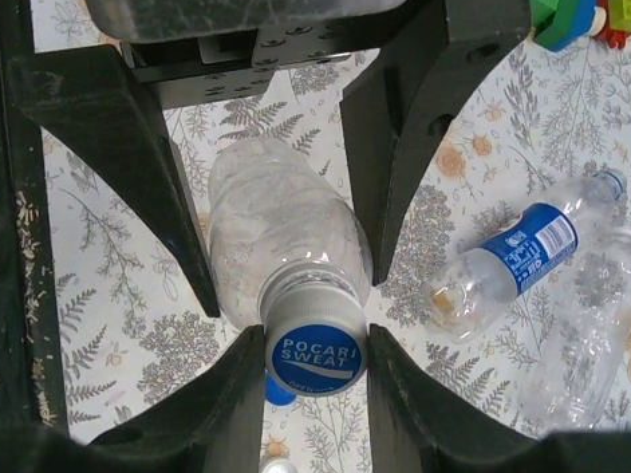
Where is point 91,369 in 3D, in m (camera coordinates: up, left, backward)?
(-0.101, 0.170, -0.396)

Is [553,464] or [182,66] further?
[182,66]

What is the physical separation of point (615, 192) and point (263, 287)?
0.43m

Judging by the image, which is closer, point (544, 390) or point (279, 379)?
point (279, 379)

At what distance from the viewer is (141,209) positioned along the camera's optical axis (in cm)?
15.4

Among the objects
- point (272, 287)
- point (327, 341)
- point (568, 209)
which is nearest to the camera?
point (327, 341)

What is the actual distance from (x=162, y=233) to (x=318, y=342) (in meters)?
0.06

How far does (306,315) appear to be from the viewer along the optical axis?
14.0 centimetres

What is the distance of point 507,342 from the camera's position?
48.0 cm

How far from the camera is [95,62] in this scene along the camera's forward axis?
0.10m

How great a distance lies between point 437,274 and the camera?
0.46 meters

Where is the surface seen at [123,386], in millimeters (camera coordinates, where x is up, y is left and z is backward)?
(-115, 147, -399)

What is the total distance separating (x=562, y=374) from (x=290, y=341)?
17.14 inches

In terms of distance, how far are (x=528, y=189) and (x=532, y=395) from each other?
0.20 m

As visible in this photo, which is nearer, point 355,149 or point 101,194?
point 355,149

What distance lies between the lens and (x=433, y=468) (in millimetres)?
50

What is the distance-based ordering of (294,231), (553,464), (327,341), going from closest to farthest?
(553,464), (327,341), (294,231)

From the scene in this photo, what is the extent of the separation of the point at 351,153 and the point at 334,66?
30.7 cm

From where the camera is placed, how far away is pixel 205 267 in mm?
180

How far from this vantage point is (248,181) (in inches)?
8.40

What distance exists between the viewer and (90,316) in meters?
0.40

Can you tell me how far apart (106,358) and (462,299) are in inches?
11.34

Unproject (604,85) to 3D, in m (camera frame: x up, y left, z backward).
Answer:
(0.159, -0.305, -0.556)
